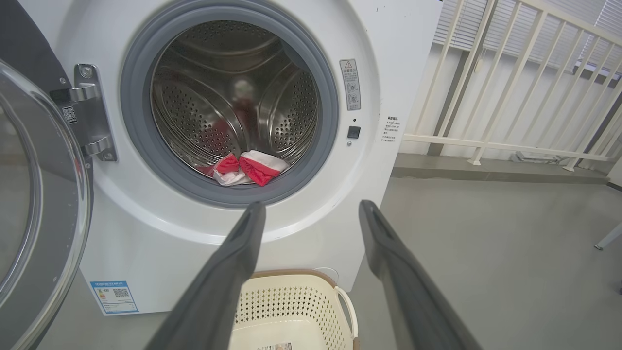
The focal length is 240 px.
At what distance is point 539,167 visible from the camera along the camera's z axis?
1.809 m

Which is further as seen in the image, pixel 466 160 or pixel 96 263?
pixel 466 160

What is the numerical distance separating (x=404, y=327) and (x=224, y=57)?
0.741 meters

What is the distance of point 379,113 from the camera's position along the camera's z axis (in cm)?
41.5

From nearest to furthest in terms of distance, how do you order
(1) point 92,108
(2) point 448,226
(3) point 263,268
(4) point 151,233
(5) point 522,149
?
(1) point 92,108 < (4) point 151,233 < (3) point 263,268 < (2) point 448,226 < (5) point 522,149

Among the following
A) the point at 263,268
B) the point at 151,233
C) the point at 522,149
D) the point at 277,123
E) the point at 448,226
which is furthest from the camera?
the point at 522,149

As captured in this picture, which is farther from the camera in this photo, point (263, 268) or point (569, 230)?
point (569, 230)

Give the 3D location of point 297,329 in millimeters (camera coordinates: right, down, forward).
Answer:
(-36, 347, 573)

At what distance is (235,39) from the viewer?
0.617m

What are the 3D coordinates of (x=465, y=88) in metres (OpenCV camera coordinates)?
(1.019, -0.662, 1.530)

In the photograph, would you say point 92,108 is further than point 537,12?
No

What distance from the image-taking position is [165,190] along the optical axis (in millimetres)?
415

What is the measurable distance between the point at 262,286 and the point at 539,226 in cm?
146.5

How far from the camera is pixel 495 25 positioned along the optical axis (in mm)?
1306

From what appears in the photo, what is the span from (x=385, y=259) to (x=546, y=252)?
1.409 meters

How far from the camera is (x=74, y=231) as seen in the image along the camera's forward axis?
234 mm

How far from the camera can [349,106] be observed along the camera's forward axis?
0.415m

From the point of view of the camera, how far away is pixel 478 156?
1.723 meters

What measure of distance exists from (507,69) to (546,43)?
26.9 cm

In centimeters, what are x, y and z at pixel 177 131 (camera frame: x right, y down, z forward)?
(-41.6, -17.3, 72.0)

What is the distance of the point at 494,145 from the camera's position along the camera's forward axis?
169.4cm

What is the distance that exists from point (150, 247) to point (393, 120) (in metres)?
0.511

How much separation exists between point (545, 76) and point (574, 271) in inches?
53.23
